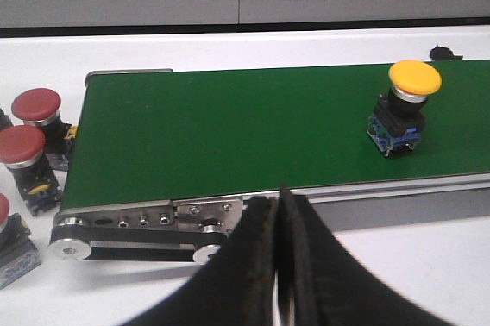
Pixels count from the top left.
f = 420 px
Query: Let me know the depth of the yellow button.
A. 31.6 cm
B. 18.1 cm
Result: A
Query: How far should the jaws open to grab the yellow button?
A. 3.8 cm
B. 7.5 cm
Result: A
